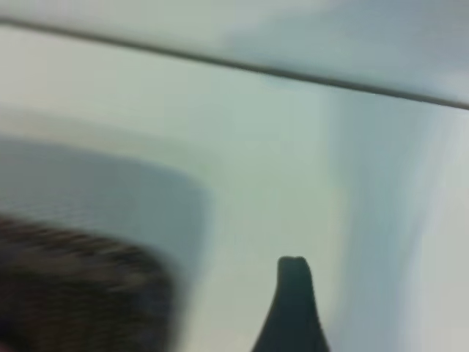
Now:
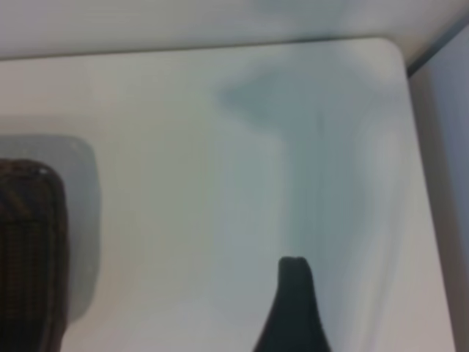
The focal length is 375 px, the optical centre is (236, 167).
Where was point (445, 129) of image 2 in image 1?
out of view
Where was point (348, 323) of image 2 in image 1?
out of view
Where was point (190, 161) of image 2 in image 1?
[353, 259]
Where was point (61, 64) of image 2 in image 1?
[217, 79]
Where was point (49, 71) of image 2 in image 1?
[199, 85]
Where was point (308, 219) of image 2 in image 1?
out of view
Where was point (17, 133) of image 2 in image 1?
[141, 159]
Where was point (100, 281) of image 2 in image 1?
out of view
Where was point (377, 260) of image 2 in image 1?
out of view
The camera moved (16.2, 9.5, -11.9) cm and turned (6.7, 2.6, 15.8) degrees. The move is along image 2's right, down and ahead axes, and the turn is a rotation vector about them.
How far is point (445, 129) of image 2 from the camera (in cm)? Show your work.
In image 1: out of view, so can't triangulate
Estimated depth ≈ 50.4 cm
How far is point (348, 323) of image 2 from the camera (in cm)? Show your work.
In image 1: out of view, so can't triangulate
Estimated depth ≈ 41.9 cm
